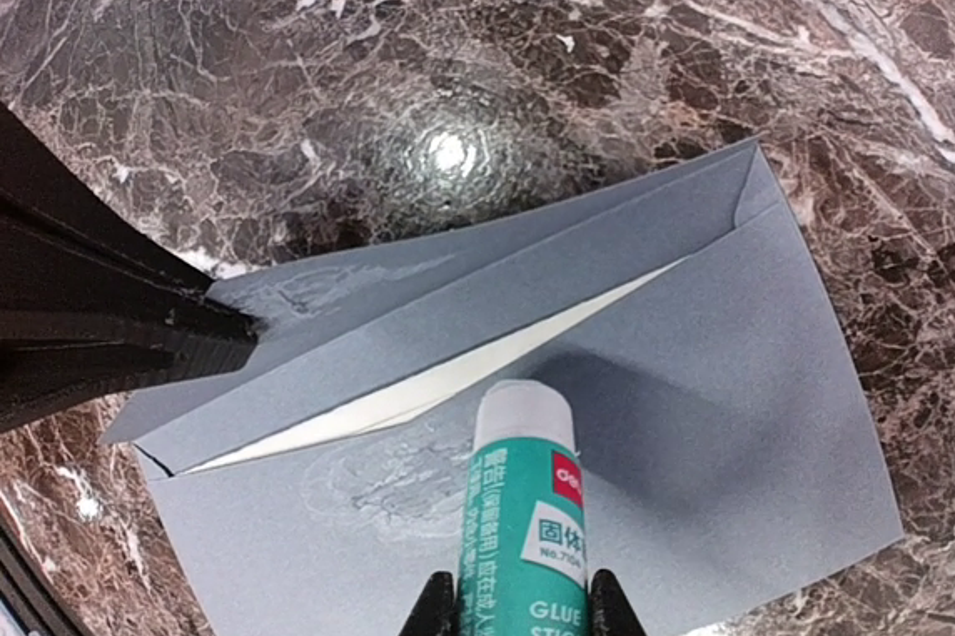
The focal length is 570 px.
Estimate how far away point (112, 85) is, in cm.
18.6
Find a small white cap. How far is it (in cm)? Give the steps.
Location: (518, 408)
Edge pixels: (478, 416), (571, 416)
Size in the image = 571 - 478 = 93 px
True size ≈ 2.0 cm
Distance = focal length × true size / size in the image = 570 × 2.0 / 93 = 12.3 cm
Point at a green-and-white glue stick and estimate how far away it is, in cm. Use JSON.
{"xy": [525, 613], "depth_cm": 7.7}
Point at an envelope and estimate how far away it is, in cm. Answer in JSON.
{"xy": [661, 296], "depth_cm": 13.5}
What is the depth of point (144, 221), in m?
0.178
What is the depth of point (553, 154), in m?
0.142
